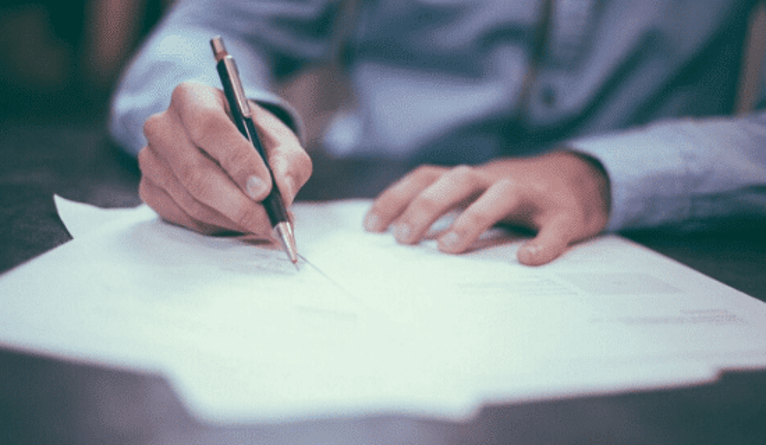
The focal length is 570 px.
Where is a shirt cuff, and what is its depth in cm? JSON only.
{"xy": [642, 175], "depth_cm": 41.2}
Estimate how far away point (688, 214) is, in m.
0.417
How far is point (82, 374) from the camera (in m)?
0.197
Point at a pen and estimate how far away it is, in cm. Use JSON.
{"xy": [252, 136], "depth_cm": 31.8}
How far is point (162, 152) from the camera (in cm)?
33.0
